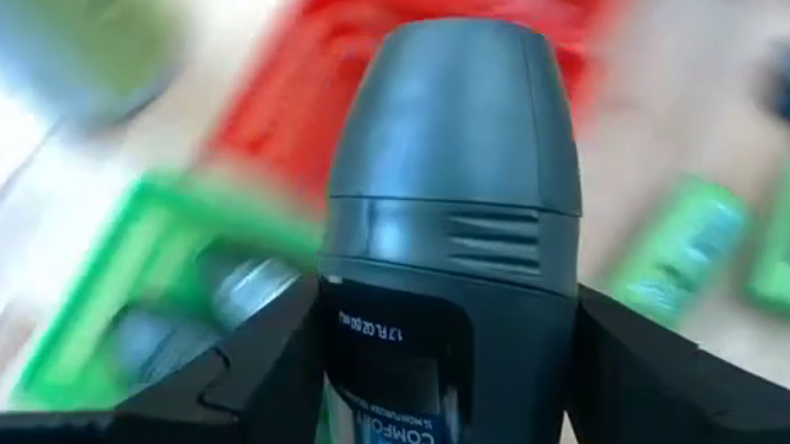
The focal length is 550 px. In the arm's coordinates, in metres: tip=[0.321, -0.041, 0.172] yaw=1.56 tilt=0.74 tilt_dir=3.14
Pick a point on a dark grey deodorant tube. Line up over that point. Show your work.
Dark grey deodorant tube: pixel (452, 152)
Spot straight below the gripper: (438, 301)
Offset right in the picture: about 0.000 m
Offset up in the picture: about 0.015 m
Picture right, in the arm's axes = (cos(yaw), sin(yaw)) = (cos(1.56), sin(1.56)) = (0.011, 1.000)
Picture up, in the arm's axes = (-sin(yaw), cos(yaw)) = (-1.000, 0.011)
Move = offset right * picture right + offset up * picture up = 0.000 * (0.011, 1.000) + 0.015 * (-1.000, 0.011) = (-0.015, 0.000) m
Target = tip + move = (0.321, -0.041) + (-0.015, 0.000) = (0.306, -0.041) m
Length of the move = sqrt((-0.015)^2 + 0.000^2) = 0.015 m
Lined up already (within 0.02 m)? 0.015 < 0.02, so yes
